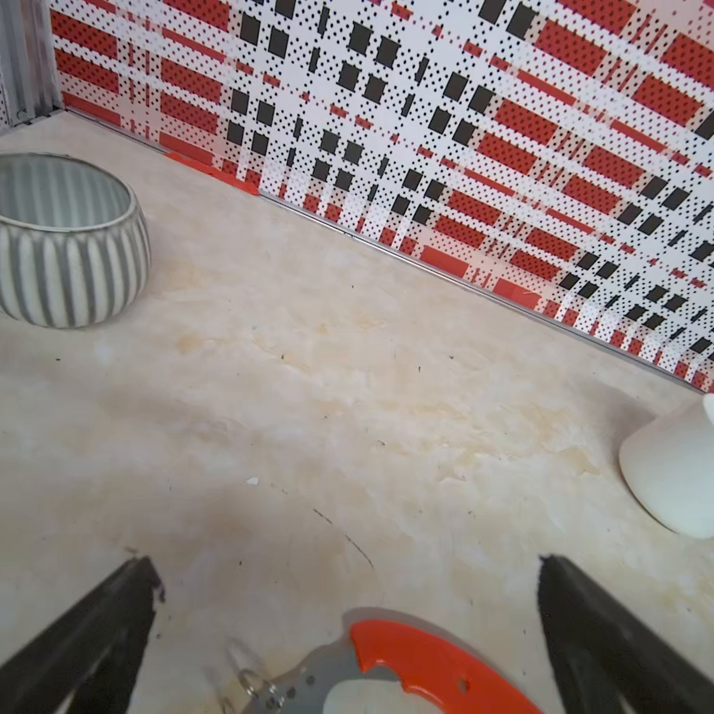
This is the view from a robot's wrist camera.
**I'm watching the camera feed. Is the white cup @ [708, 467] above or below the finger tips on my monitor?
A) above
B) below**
A

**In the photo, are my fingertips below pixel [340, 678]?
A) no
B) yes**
A

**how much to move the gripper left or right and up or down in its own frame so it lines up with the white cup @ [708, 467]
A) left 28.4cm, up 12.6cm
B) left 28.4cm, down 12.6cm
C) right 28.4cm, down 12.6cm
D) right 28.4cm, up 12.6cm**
C

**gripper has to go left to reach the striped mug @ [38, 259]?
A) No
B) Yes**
B

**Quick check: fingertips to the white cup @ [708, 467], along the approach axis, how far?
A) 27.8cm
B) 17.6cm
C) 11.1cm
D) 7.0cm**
B

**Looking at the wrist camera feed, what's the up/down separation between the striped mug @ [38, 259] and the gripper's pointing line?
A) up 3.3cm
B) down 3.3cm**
A

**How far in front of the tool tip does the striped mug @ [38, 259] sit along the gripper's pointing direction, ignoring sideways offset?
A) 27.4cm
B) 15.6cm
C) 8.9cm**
B

